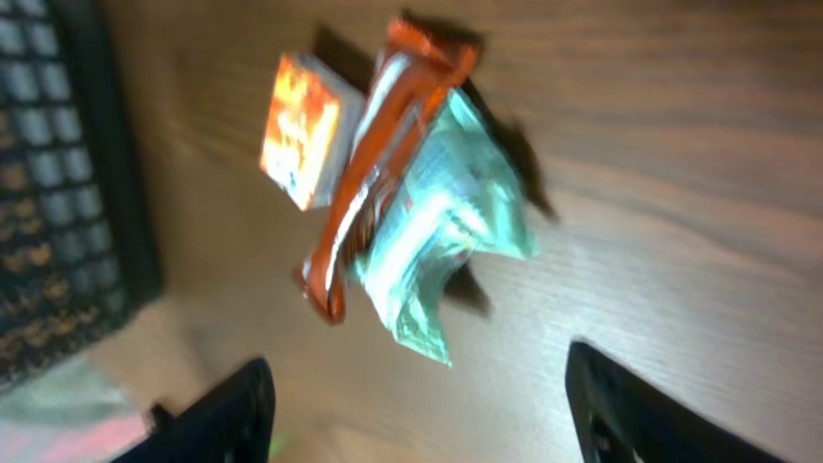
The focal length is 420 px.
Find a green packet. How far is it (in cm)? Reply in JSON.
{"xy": [453, 217], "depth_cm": 17.7}
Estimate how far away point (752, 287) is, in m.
0.156
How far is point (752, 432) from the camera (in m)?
0.169
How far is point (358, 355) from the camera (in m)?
0.304
